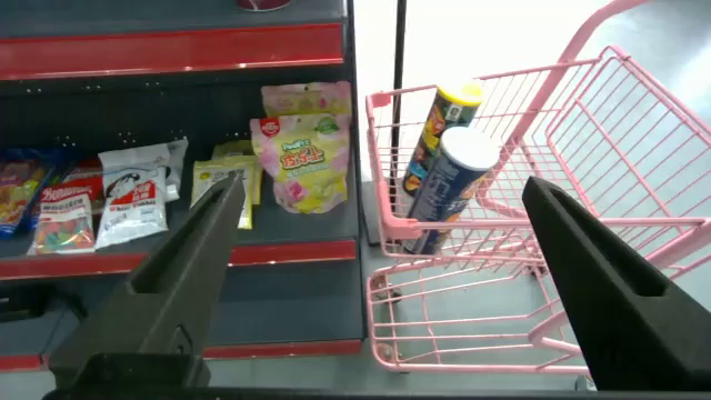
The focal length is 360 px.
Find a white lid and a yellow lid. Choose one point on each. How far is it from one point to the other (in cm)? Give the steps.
White lid: pixel (470, 149), depth ≈ 41.0 cm
Yellow lid: pixel (462, 93), depth ≈ 48.3 cm
Offset across the image ≈ 8.5 cm
Depth offset = 48.3 − 41.0 = 7.3 cm
Total distance = √(offset across the image² + depth offset²) = √(8.5² + 7.3²) = 11.2 cm
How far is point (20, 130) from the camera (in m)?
0.82
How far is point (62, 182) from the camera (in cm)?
75.2
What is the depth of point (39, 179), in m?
0.78
